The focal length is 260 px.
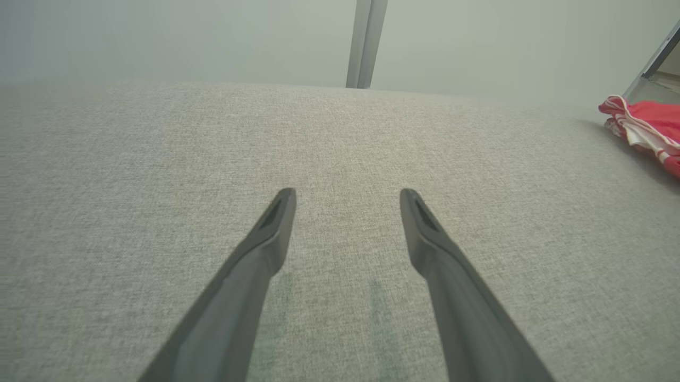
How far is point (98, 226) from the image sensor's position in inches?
5.54

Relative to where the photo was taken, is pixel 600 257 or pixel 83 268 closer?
pixel 83 268

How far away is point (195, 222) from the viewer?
5.95 inches

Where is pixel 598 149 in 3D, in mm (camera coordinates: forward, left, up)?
(303, -317, 38)

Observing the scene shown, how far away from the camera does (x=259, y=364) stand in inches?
4.19

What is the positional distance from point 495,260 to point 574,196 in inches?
5.04

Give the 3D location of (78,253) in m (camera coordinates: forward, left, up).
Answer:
(0.128, 0.136, -0.038)

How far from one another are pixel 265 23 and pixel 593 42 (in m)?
0.954

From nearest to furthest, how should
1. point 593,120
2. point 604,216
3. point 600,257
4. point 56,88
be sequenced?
point 600,257 → point 604,216 → point 56,88 → point 593,120

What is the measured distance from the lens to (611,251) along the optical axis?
177mm

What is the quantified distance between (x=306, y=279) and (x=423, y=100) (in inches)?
12.10

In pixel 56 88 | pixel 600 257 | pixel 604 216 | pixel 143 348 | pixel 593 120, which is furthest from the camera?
pixel 593 120

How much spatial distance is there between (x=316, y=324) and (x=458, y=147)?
8.16 inches

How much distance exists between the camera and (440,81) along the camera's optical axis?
740 millimetres

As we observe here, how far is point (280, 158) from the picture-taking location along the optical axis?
0.204 meters

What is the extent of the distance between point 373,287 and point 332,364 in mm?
41

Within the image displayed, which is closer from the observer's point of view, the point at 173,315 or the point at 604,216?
the point at 173,315

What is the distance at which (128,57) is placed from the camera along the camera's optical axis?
0.542 metres

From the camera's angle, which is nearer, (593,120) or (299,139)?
(299,139)

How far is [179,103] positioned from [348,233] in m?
0.222

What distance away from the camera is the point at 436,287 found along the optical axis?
0.073m

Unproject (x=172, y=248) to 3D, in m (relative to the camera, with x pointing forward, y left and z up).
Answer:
(0.137, 0.090, -0.036)

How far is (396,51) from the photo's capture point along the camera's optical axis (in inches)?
26.14
